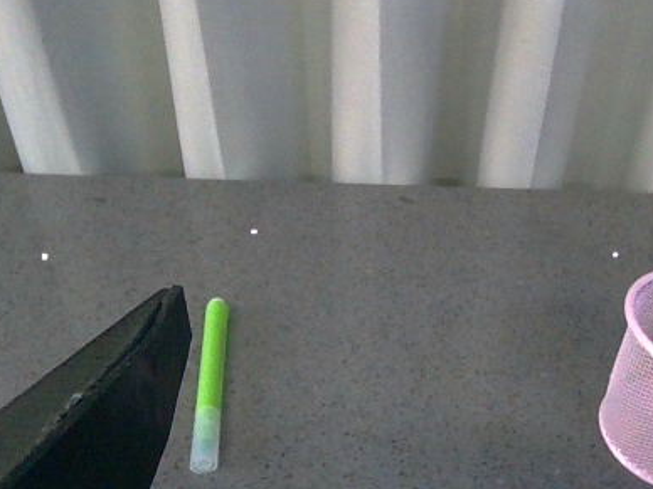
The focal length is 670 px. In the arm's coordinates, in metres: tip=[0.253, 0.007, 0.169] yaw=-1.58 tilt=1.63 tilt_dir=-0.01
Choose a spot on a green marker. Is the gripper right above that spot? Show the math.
Green marker: pixel (211, 375)
Going straight down, the gripper lands: below the picture
Offset right in the picture ≈ -0.118 m
Offset up in the picture ≈ 0.245 m
Picture right, in the arm's axes = (cos(yaw), sin(yaw)) = (cos(-1.58), sin(-1.58)) = (-0.009, -1.000)
Picture up, in the arm's axes = (-sin(yaw), cos(yaw)) = (1.000, -0.009)
Move = offset right × picture right + offset up × picture up = -0.118 × (-0.009, -1.000) + 0.245 × (1.000, -0.009) = (0.246, 0.116) m
Target = tip + move = (0.253, 0.007) + (0.246, 0.116) = (0.499, 0.123) m
Length of the move = √(0.246² + 0.116²) = 0.272 m
Lined up (within 0.02 m)? 0.272 ≥ 0.02, so no
